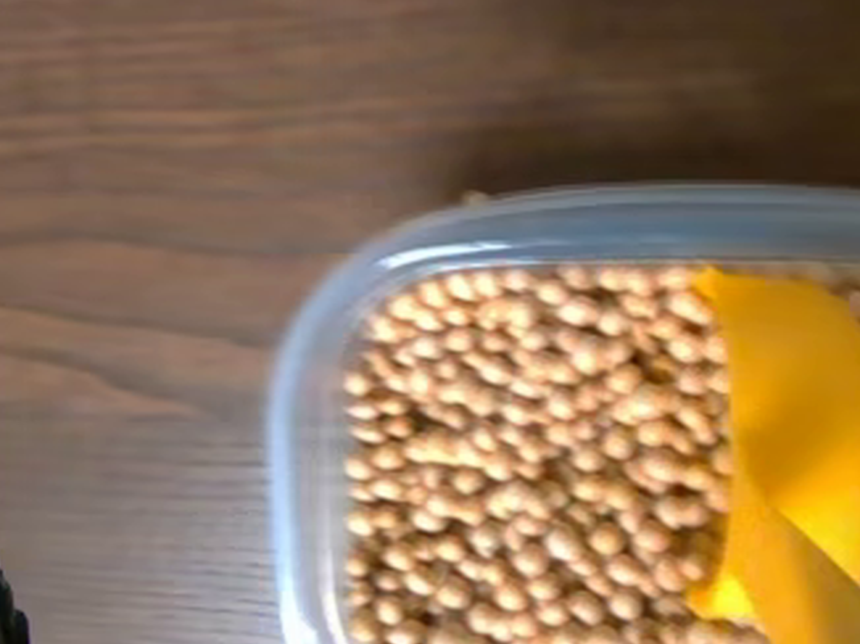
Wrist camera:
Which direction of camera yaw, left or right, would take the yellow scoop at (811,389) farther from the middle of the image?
left

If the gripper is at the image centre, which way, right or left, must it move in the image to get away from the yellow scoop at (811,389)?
left

